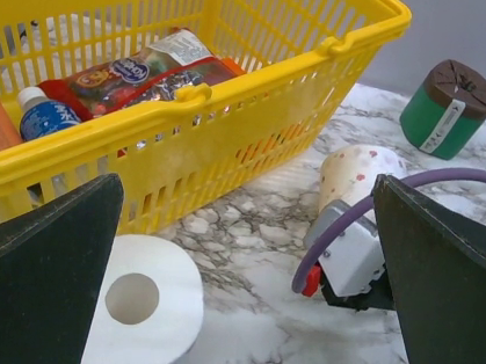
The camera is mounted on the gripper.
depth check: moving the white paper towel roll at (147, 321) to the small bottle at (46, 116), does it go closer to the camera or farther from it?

farther

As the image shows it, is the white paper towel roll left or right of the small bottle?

right

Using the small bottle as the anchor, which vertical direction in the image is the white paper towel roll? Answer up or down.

down

